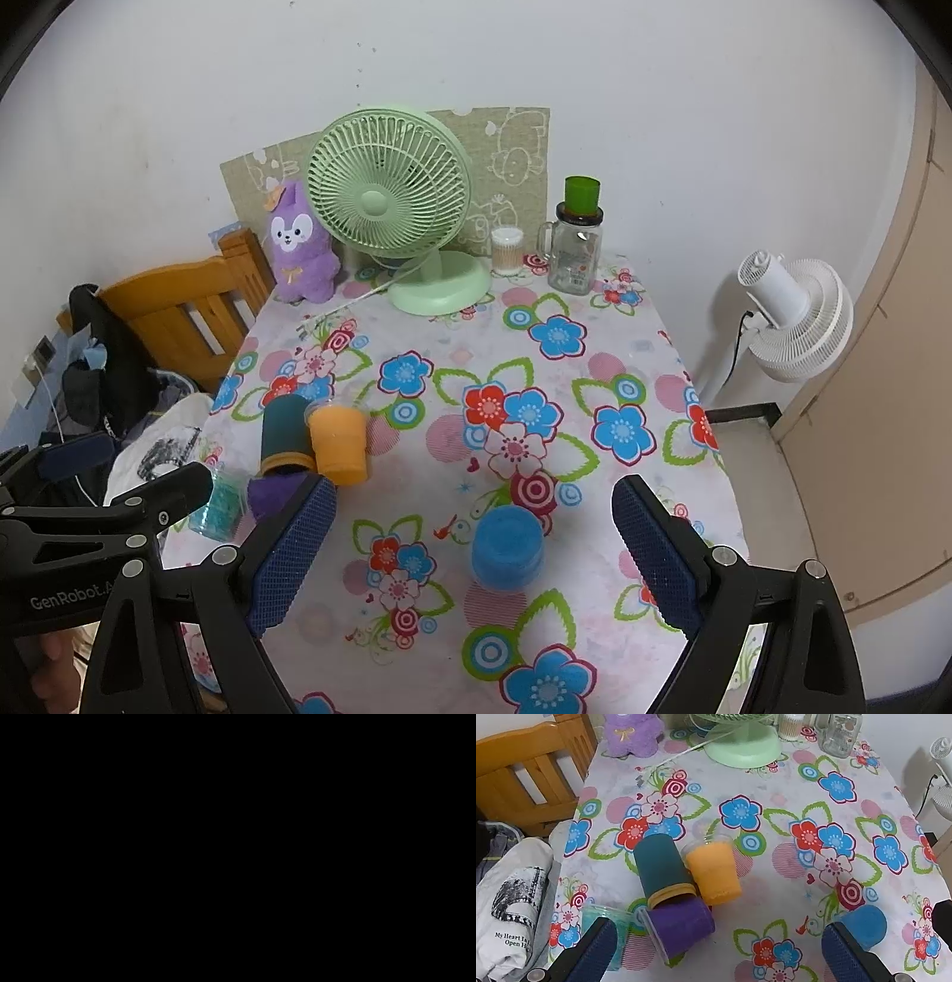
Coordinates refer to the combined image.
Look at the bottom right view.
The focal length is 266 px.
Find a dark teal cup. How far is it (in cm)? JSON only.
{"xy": [660, 867], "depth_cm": 34.8}
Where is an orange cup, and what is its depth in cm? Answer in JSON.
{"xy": [713, 871], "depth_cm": 34.1}
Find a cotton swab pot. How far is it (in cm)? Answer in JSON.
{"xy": [789, 723], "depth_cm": 54.9}
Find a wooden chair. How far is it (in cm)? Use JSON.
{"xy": [517, 778], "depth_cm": 63.0}
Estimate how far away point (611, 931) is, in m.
0.105
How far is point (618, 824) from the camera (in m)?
0.458
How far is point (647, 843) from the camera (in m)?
0.370
